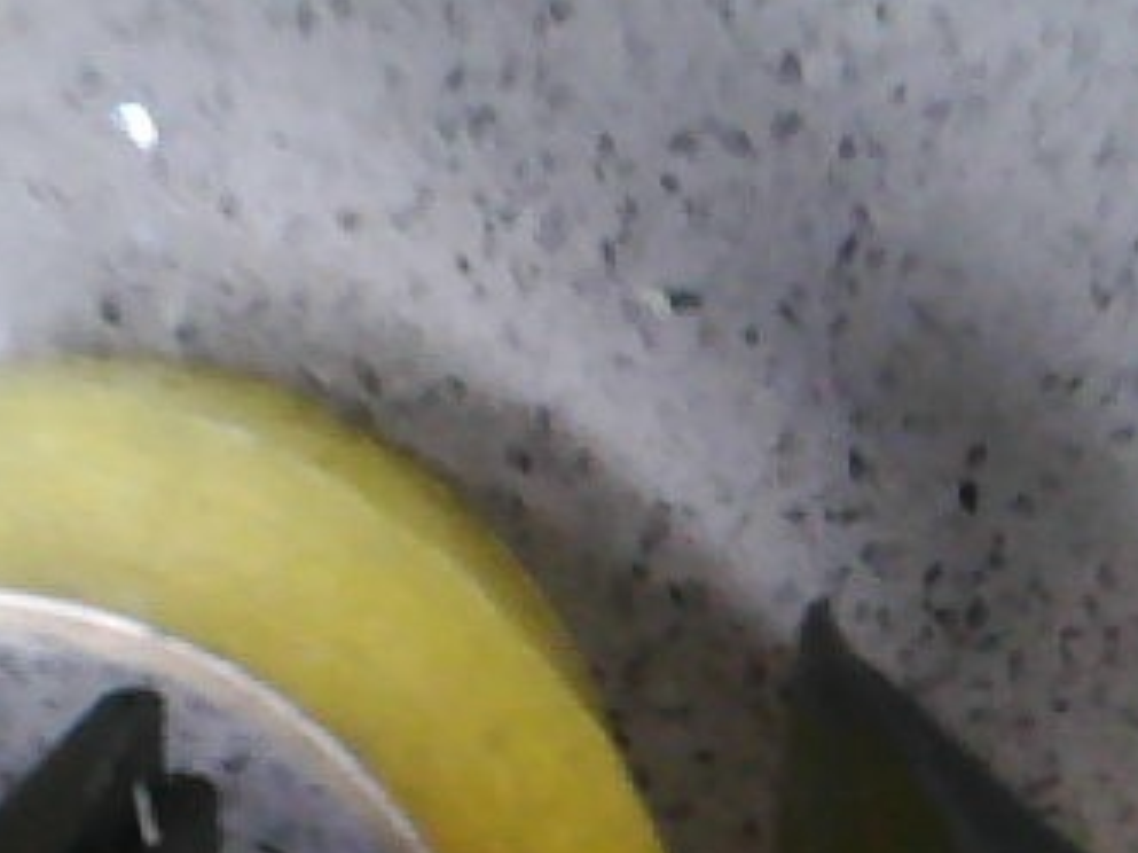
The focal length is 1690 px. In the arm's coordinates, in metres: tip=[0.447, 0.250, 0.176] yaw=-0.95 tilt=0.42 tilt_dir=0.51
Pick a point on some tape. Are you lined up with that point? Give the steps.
Tape: pixel (204, 507)
Where the gripper would land: (500, 802)
Gap right in the image ≈ -0.020 m
Gap up in the image ≈ 0.020 m
Image right, in the arm's axes = (cos(yaw), sin(yaw)) = (cos(-0.95), sin(-0.95)) = (0.582, -0.813)
Image up, in the arm's axes = (-sin(yaw), cos(yaw)) = (0.813, 0.582)
Move = gap right × image right + gap up × image up = -0.020 × (0.582, -0.813) + 0.020 × (0.813, 0.582) = (0.005, 0.028) m
Goal = tip + move = (0.447, 0.250) + (0.005, 0.028) = (0.452, 0.278) m
Length of the move = √(0.005² + 0.028²) = 0.028 m
Lined up (within 0.02 m)? 0.028 ≥ 0.02, so no
